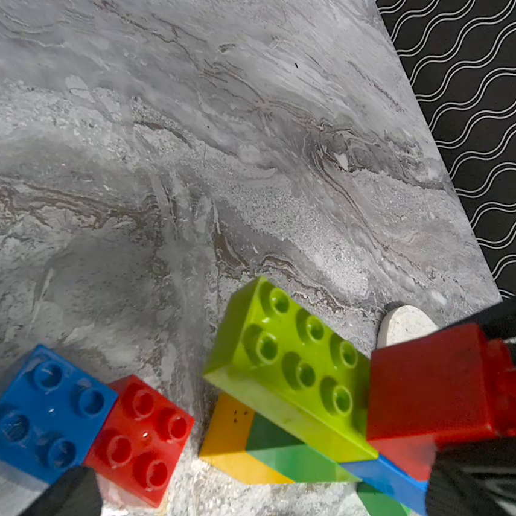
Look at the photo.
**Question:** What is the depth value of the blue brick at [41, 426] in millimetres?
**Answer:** It's about 126 millimeters away.

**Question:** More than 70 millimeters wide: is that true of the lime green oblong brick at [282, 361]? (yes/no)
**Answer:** No.

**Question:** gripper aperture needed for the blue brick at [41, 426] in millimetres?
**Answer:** Maybe 31 millimeters.

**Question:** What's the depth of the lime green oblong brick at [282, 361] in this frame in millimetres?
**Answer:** 128 millimeters from the camera.

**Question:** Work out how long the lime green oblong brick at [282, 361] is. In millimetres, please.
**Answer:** I'd say 58 millimeters.

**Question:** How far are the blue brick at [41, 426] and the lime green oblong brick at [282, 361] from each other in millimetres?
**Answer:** About 77 millimeters apart.

